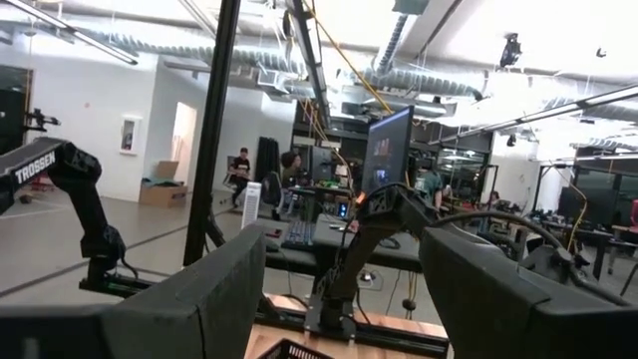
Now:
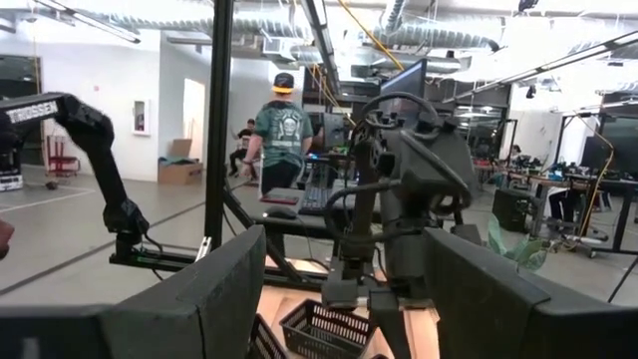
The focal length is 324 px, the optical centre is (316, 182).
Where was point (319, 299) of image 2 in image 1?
[297, 338]
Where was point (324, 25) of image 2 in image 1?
[319, 63]
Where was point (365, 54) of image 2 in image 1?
[356, 93]
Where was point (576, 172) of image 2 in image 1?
[553, 219]
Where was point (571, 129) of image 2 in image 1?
[548, 178]
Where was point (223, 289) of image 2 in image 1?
on the gripper
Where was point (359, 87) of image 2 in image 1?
[349, 123]
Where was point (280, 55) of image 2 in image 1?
[274, 87]
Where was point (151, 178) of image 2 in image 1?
[132, 197]
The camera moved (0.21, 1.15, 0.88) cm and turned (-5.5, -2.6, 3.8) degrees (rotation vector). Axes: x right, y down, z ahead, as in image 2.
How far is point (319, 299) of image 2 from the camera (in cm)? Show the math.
Match in image 1: (297, 338)
Lens distortion: small
Corrected for the turn = (297, 338) rotated by (5.5, 2.6, -3.8) degrees = (321, 302)
Disparity in y = 302 - 299 = 3 px, too small to triangulate
Depth ≈ 76.4 cm
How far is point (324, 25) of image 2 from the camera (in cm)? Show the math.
Match in image 1: (319, 63)
Lens distortion: small
Corrected for the turn = (319, 63) rotated by (5.5, 2.6, -3.8) degrees = (325, 26)
Disparity in x = 325 - 324 = 1 px, too small to triangulate
Depth ≈ 343.5 cm
